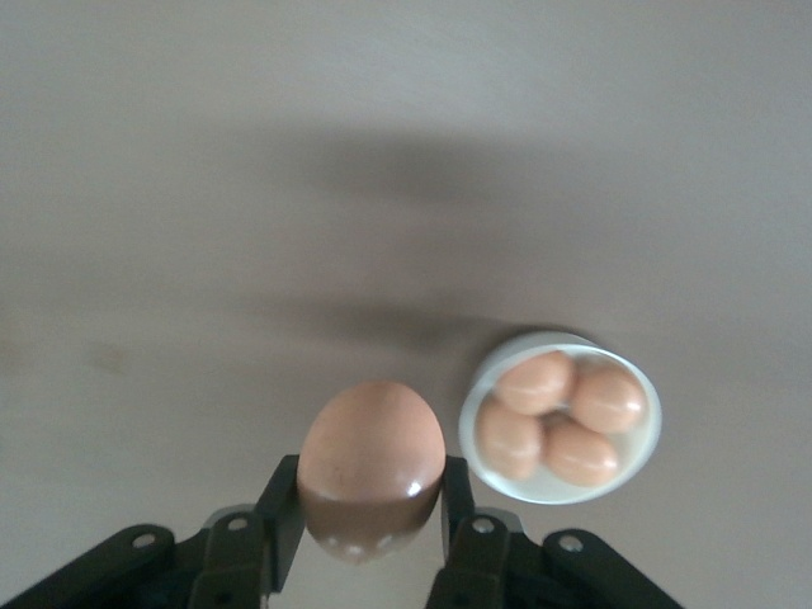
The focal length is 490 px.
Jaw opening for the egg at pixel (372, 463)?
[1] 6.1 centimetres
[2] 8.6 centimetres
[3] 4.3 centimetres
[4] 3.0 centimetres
3
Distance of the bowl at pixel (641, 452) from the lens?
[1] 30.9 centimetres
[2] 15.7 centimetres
1
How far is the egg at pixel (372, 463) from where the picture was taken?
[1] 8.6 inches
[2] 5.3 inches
2
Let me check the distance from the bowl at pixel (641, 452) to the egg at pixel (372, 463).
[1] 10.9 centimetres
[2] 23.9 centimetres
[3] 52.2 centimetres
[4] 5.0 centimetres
2
